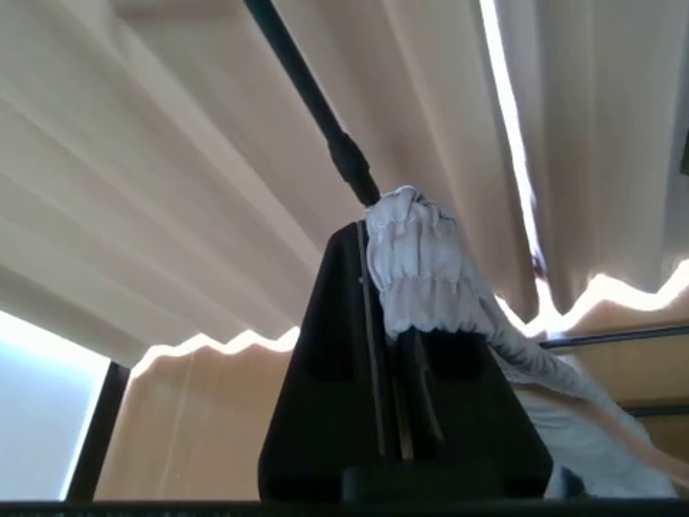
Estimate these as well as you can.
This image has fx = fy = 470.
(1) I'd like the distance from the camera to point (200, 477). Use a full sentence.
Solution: The camera's distance to point (200, 477) comes out to 146 cm.
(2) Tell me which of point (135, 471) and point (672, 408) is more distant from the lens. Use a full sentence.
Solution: In this photo, of point (135, 471) and point (672, 408), the more distant one is point (135, 471).
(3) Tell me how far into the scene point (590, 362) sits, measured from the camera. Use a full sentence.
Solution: The z-distance from the camera to point (590, 362) is 106 cm.
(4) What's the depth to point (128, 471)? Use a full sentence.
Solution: The camera's distance to point (128, 471) comes out to 159 cm.
